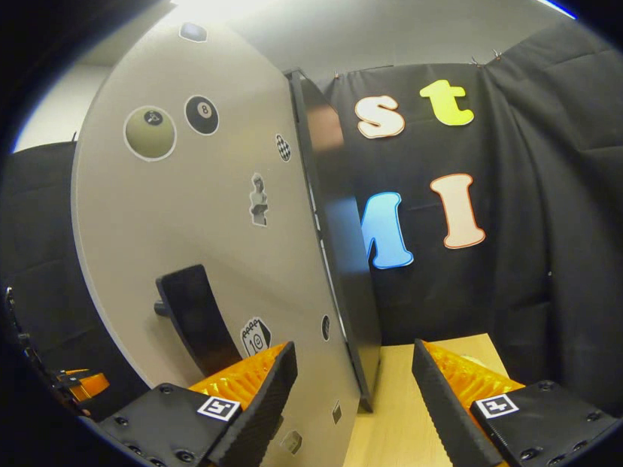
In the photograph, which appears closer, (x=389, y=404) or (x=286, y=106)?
(x=286, y=106)

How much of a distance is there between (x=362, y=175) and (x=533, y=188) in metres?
0.655

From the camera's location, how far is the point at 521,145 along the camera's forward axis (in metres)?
0.591

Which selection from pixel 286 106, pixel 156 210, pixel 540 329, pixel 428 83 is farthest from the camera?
pixel 428 83

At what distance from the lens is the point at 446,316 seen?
0.771m

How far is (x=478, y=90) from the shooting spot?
2.282ft

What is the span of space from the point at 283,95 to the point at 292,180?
7.32 inches

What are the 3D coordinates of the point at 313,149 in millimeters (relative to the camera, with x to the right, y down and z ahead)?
(-1, -162, 388)

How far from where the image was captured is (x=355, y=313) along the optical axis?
447 mm

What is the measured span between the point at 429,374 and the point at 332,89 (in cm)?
113.8

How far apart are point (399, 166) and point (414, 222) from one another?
0.808ft

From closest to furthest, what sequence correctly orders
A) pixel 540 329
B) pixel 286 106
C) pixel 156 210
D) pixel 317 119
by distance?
pixel 156 210 → pixel 286 106 → pixel 317 119 → pixel 540 329

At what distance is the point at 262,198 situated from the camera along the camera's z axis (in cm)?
27.1

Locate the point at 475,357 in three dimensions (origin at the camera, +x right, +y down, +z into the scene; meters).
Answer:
(0.500, 0.446, 0.528)

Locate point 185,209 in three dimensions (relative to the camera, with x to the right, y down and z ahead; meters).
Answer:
(-0.098, -0.022, 0.168)

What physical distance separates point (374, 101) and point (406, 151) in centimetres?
29.5

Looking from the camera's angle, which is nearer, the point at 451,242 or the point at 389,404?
the point at 389,404

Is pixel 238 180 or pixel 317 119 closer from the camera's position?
pixel 238 180

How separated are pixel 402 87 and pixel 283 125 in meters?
0.830

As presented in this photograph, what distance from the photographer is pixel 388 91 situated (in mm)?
830

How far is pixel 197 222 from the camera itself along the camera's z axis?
0.582 ft

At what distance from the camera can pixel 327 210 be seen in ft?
1.311

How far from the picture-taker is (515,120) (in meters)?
0.589
